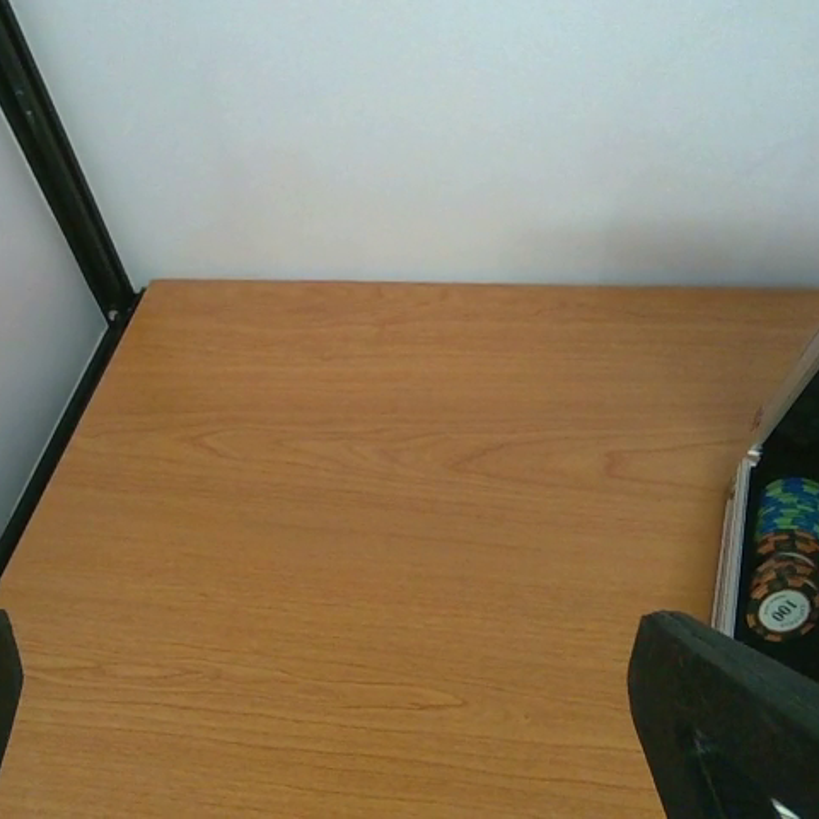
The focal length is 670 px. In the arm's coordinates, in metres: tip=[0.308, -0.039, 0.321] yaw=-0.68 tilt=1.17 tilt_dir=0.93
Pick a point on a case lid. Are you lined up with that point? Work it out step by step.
Case lid: pixel (809, 408)
Where the gripper would land if it went straight down: below the picture
Gap right in the picture ≈ 0.237 m
Gap up in the picture ≈ 0.197 m
Picture right, in the arm's axes = (cos(yaw), sin(yaw)) = (cos(-0.68), sin(-0.68)) = (0.778, -0.629)
Picture up, in the arm's axes = (-sin(yaw), cos(yaw)) = (0.629, 0.778)
Move = gap right × picture right + gap up × picture up = 0.237 × (0.778, -0.629) + 0.197 × (0.629, 0.778) = (0.308, 0.004) m
Goal = tip + move = (0.308, -0.039) + (0.308, 0.004) = (0.616, -0.035) m
Distance to move = √(0.308² + 0.004²) = 0.308 m
Lined up (within 0.02 m)? 0.308 ≥ 0.02, so no
